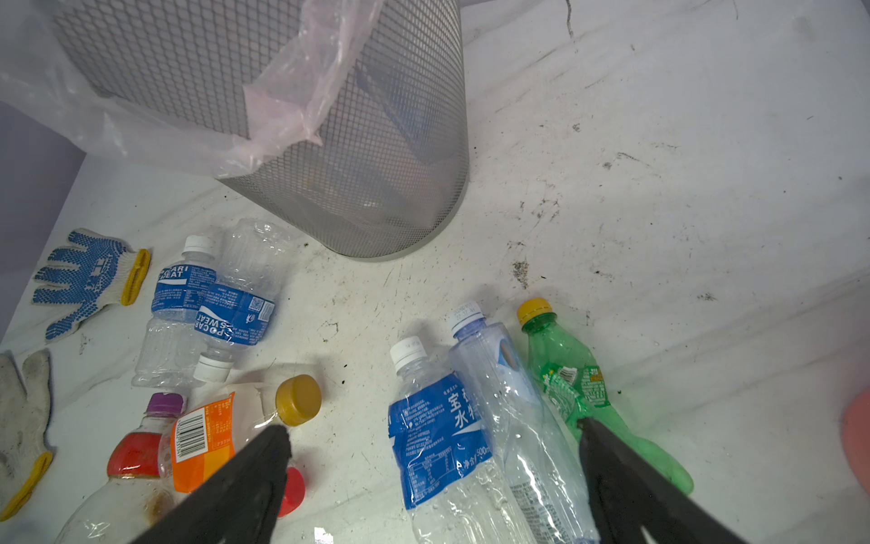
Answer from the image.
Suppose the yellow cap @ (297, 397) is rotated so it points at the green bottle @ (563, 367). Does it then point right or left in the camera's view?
right
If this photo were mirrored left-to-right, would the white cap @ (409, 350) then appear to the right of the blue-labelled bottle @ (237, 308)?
no
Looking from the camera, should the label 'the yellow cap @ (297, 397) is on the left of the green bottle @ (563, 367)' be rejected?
no
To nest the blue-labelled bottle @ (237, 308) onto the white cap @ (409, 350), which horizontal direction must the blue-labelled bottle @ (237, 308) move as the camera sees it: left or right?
right
